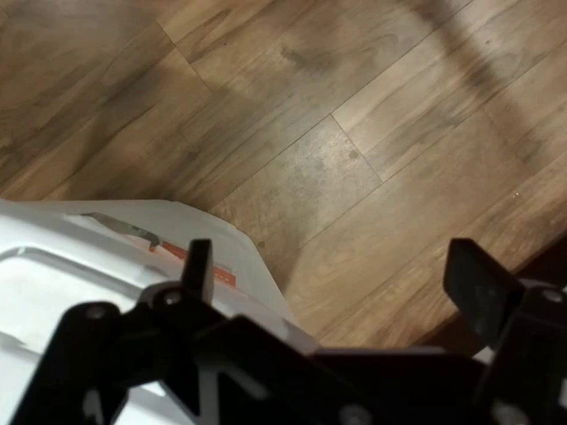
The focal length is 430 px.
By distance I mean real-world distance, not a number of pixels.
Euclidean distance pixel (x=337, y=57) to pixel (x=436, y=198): 29.7 cm
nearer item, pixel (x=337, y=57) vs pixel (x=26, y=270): Pixel (x=26, y=270)
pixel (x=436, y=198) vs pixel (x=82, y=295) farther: Pixel (x=436, y=198)
